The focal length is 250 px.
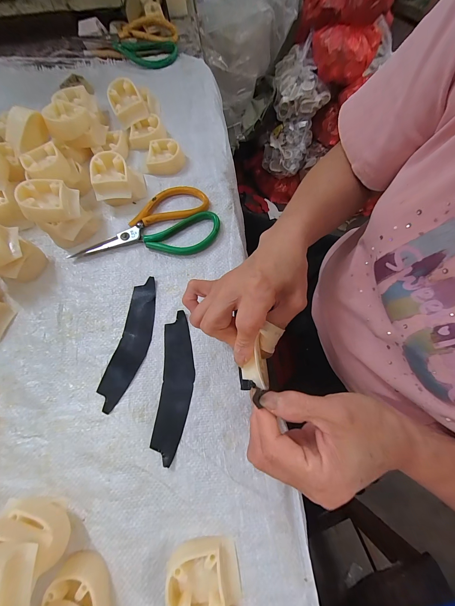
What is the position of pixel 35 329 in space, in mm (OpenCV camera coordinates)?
(-230, 32, 292)

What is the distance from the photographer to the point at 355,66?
895mm

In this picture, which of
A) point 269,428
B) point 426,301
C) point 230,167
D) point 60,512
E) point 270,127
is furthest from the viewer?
point 270,127

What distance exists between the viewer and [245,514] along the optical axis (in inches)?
9.18

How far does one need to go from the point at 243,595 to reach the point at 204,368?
7.62 inches

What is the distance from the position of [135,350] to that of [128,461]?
0.110 m

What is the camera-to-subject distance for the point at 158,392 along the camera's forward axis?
0.271 metres

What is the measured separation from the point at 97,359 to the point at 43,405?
7.0 cm

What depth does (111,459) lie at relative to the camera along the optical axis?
0.246 metres

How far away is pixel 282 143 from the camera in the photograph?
103.6 cm

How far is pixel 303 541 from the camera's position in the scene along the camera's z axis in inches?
9.26

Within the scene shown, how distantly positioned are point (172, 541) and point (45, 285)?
314 millimetres

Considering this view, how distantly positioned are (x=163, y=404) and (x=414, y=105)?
1.158ft

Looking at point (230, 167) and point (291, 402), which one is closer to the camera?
point (291, 402)

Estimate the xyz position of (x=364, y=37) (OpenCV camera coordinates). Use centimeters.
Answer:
(47.2, -92.2, 87.0)

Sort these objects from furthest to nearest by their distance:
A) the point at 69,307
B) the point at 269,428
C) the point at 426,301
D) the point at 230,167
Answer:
1. the point at 230,167
2. the point at 69,307
3. the point at 426,301
4. the point at 269,428

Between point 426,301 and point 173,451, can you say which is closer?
point 426,301

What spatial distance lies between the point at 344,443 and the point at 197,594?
0.194m

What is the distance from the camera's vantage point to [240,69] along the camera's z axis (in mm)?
866

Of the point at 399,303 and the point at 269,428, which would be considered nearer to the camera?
the point at 269,428

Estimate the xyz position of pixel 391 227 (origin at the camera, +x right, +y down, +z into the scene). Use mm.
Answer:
(141, -66, 218)

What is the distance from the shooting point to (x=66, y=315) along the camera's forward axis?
298 millimetres

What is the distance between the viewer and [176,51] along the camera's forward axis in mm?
440
